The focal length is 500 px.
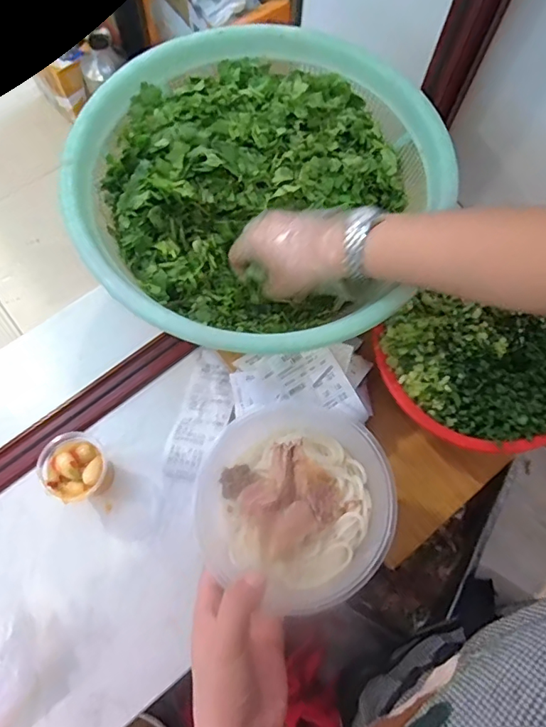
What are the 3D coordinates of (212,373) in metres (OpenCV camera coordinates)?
(-0.067, 0.011, 0.560)

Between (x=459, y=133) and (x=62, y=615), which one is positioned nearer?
(x=62, y=615)

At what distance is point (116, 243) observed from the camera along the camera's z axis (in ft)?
1.622

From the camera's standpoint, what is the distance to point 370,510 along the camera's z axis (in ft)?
1.268

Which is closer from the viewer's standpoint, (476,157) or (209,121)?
(209,121)

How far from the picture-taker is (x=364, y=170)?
516 mm

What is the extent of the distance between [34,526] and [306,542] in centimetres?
29.4

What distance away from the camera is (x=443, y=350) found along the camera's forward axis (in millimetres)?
465

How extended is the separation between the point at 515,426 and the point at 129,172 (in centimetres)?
43.1

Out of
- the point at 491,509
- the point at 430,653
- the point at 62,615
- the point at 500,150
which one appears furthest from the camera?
the point at 491,509

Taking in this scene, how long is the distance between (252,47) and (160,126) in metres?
0.125

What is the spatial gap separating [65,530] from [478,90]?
614 mm

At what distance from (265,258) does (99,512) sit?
0.306 m

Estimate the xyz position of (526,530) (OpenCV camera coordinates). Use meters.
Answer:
(0.319, 0.211, 0.634)

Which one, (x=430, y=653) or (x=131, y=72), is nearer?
(x=430, y=653)

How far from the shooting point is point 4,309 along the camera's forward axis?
4.694ft

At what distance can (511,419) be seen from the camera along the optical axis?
448 mm

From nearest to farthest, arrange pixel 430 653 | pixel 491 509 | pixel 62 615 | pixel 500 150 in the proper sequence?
1. pixel 430 653
2. pixel 62 615
3. pixel 500 150
4. pixel 491 509

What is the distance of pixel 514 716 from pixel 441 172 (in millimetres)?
421

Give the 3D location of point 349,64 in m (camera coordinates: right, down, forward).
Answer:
(0.077, -0.303, 0.508)

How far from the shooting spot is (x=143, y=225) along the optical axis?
0.487 m

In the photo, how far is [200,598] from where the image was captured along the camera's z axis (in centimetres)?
38.0

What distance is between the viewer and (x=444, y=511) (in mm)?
489
